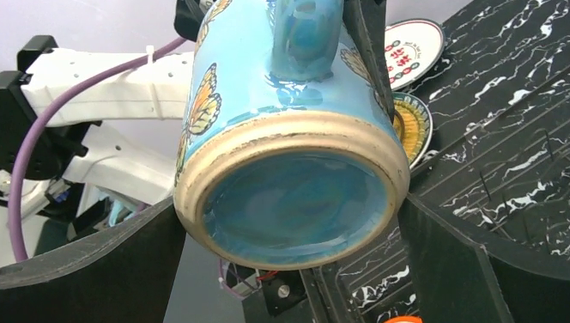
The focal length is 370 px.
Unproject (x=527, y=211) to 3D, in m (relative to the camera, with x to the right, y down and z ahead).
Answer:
(0.284, 0.059, 0.424)

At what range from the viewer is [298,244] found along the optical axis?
139mm

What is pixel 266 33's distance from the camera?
127 mm

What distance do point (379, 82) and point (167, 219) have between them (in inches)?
4.49

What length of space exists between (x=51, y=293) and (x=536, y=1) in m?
0.760

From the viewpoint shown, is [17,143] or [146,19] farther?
[146,19]

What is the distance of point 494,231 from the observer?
43.2 centimetres

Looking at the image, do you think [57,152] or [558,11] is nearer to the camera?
[57,152]

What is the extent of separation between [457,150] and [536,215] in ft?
0.459

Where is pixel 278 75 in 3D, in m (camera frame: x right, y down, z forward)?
(-0.002, -0.026, 0.111)

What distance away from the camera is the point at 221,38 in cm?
13.5

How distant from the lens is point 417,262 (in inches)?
4.95

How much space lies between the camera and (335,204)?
0.129 m

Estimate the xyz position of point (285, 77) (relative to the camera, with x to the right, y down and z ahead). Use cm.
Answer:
(0.0, -2.5, 11.0)

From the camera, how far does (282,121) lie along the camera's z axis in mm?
101

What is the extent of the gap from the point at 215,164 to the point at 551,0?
0.709 metres

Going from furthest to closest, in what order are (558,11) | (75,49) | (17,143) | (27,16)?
1. (75,49)
2. (27,16)
3. (558,11)
4. (17,143)

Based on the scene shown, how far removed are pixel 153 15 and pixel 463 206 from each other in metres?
0.576

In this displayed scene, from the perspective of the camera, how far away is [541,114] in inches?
18.90

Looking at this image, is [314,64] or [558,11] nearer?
[314,64]

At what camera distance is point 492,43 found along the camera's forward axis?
1.971 feet

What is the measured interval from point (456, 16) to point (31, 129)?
0.702 metres

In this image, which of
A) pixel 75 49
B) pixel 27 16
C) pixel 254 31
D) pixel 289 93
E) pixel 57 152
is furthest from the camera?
pixel 75 49
